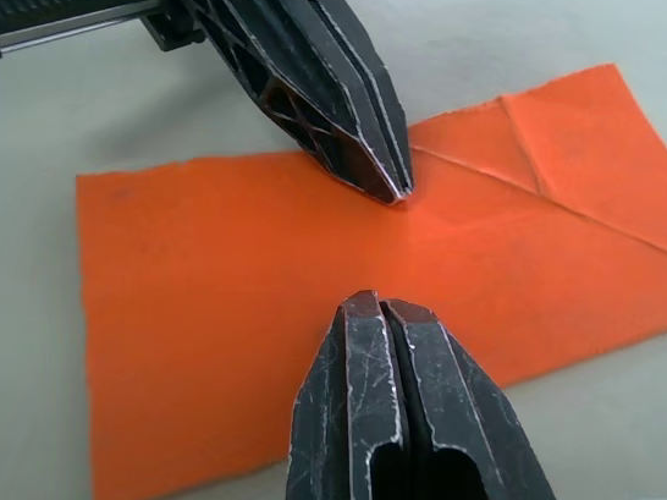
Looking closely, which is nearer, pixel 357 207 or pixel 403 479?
pixel 403 479

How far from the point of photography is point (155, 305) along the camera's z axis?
105mm

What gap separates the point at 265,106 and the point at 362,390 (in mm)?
77

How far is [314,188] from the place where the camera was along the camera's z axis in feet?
0.406

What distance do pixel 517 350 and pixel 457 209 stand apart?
37 millimetres

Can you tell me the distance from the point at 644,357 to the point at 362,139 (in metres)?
0.078

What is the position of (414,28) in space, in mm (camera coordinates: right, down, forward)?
(27, -73, 156)

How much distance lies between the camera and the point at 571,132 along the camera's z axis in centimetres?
13.2

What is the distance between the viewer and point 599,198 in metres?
0.120

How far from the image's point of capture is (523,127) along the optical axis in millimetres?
131

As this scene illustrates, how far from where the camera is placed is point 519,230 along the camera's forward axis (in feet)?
0.379

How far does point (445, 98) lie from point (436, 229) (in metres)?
0.046

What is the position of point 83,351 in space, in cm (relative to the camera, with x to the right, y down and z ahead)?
(-5.2, 2.1, 10.0)

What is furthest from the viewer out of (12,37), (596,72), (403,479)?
(596,72)

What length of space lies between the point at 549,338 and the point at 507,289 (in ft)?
0.046

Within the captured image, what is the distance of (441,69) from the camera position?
0.477ft

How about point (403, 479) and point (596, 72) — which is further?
point (596, 72)

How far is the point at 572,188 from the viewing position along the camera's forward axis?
0.397ft

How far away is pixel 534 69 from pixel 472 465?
0.425ft

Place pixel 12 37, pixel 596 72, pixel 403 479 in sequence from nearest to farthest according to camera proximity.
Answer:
1. pixel 403 479
2. pixel 12 37
3. pixel 596 72

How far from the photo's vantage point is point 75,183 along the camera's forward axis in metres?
0.122

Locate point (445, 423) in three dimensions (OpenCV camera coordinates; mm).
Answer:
(14, 22, 60)

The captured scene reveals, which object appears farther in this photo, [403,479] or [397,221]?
[397,221]
